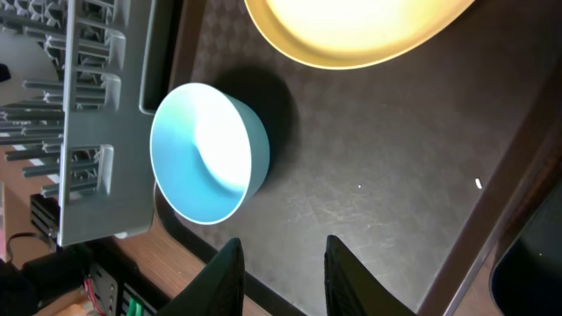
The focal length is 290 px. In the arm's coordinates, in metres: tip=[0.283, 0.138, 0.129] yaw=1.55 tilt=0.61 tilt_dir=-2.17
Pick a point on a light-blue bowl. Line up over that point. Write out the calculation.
Light-blue bowl: at (209, 143)
Going straight down, the gripper lands at: (372, 186)
Gap right in the picture ≈ -0.163 m
Gap up in the picture ≈ 0.027 m
Picture right, in the arm's axes = (cos(yaw), sin(yaw)) = (cos(1.55), sin(1.55)) = (0.021, 1.000)
Picture up, in the arm's axes = (-sin(yaw), cos(yaw)) = (-1.000, 0.021)
Move = gap right * picture right + gap up * picture up = -0.163 * (0.021, 1.000) + 0.027 * (-1.000, 0.021) = (-0.030, -0.162) m
New position = tip + move = (0.283, 0.138) + (-0.030, -0.162) = (0.253, -0.024) m
Distance to move = sqrt((-0.030)^2 + (-0.162)^2) = 0.165 m
Lined up before moving (within 0.02 m)? 0.165 >= 0.02, so no
